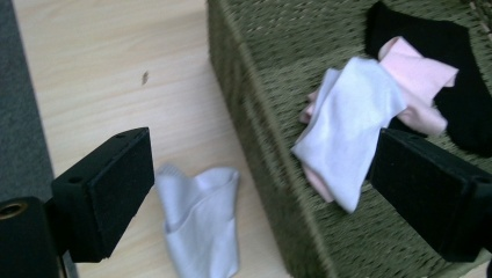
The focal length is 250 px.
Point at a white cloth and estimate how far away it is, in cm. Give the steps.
Position in the image: (353, 123)
Opposite edges: (321, 178), (378, 64)
Size in pixels = √((378 − 321)² + (178 − 64)²) = 127 px
Real size ≈ 13.6 cm
Depth = focal length × real size / size in pixels = 250 × 13.6 / 127 = 26.8 cm
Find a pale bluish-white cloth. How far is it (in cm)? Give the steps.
Position in the image: (200, 221)
Opposite edges: (166, 221), (234, 221)
Size in pixels = 234 − 166 = 68 px
Real size ≈ 6.8 cm
Depth = focal length × real size / size in pixels = 250 × 6.8 / 68 = 25.0 cm
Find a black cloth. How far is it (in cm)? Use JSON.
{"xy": [464, 104], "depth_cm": 31.4}
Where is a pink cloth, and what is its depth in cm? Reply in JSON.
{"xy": [421, 78], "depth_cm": 29.8}
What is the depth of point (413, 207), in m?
0.078
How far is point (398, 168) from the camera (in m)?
0.084
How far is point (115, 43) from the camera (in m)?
0.287
